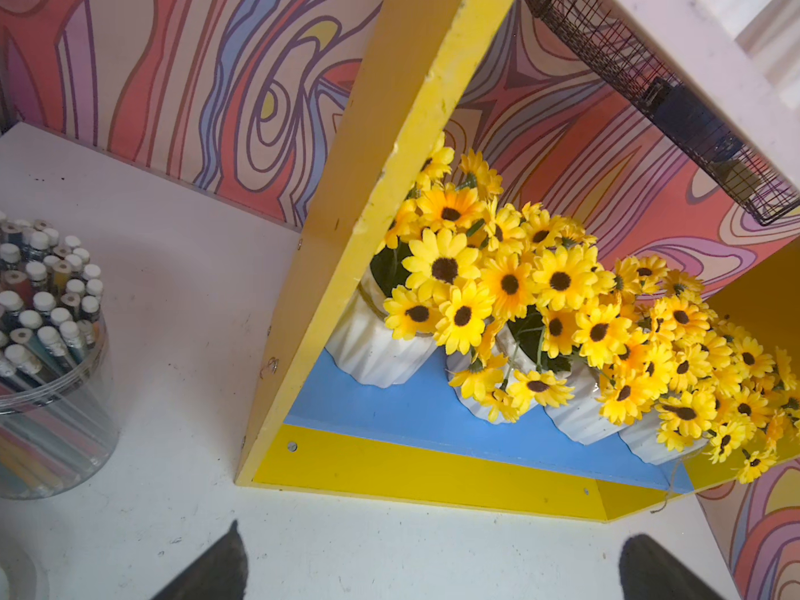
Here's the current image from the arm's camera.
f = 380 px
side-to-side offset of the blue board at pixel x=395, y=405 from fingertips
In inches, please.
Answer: Left: 1.1 inches.
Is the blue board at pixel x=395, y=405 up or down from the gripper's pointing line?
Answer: Down.
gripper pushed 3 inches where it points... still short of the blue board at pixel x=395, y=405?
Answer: Yes.
